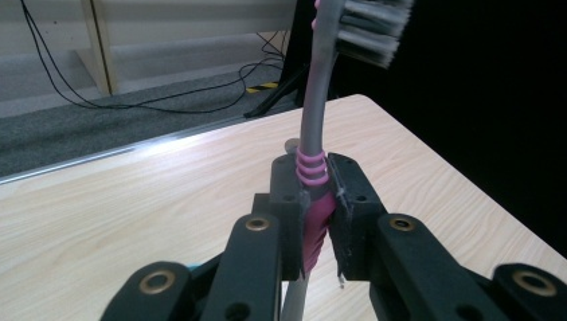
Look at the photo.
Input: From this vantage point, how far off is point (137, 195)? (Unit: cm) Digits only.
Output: 33.7
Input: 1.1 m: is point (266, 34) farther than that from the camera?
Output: yes
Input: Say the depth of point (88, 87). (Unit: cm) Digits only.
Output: 139.7
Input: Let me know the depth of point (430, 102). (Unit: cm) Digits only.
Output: 84.5
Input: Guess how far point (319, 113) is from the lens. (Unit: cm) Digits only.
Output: 8.4
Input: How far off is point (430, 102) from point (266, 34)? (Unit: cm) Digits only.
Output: 159.4
